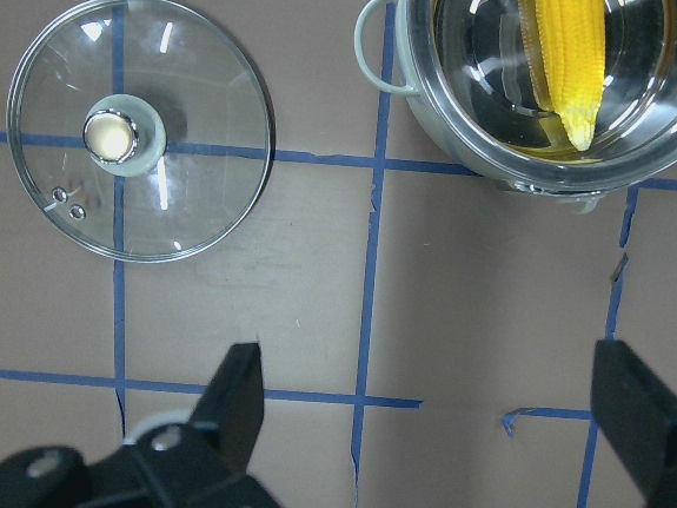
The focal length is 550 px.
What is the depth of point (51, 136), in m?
0.503
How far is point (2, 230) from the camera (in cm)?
51.8
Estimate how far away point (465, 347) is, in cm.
54.0
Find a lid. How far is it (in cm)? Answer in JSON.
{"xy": [177, 165], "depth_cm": 50.9}
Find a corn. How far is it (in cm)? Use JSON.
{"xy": [569, 38], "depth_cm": 39.9}
